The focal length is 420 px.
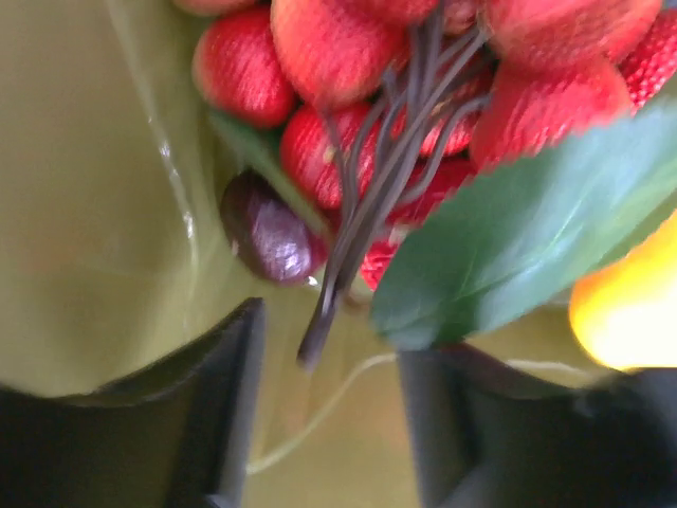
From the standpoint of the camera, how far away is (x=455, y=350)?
94mm

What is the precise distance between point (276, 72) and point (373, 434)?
15.8 centimetres

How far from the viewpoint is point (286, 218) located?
0.504 ft

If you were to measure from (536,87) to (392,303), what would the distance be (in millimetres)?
69

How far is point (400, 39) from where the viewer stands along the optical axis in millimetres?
110

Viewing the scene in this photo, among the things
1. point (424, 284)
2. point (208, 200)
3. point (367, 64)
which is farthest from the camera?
point (208, 200)

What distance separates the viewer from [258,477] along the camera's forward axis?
176 mm

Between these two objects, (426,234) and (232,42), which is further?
(232,42)

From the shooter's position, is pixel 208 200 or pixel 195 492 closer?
pixel 195 492

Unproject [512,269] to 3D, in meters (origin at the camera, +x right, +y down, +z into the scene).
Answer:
(0.034, 0.003, 0.080)

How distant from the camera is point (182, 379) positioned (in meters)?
0.078

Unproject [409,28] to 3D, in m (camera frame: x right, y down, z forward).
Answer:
(0.019, -0.060, 0.109)

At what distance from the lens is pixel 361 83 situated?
11.7 centimetres

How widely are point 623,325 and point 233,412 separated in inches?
5.33

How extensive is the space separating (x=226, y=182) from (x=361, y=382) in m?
0.115

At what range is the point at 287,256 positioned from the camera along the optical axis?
0.160 meters

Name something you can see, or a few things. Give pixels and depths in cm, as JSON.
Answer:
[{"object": "broad green leaf", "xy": [518, 233], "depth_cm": 7.6}]

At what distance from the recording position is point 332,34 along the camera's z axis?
109mm
